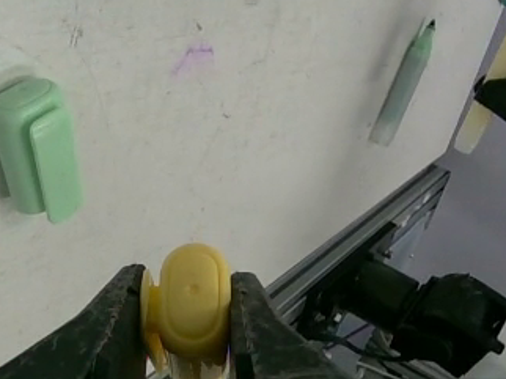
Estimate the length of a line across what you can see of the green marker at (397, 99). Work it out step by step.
Actual size ≈ 10.3 cm
Opposite edges: (378, 144), (432, 21)
Size in the image = √((432 − 378)² + (144 − 21)²) = 134 px
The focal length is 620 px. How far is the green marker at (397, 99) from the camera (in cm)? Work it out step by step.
Depth = focal length × actual size / size in the image = 620 × 10.3 / 134 = 47.7 cm
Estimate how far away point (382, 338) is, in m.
0.656
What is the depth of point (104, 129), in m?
0.228
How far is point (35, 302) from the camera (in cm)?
24.0
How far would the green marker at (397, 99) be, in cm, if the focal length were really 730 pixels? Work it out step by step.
Depth = focal length × actual size / size in the image = 730 × 10.3 / 134 = 56.1 cm
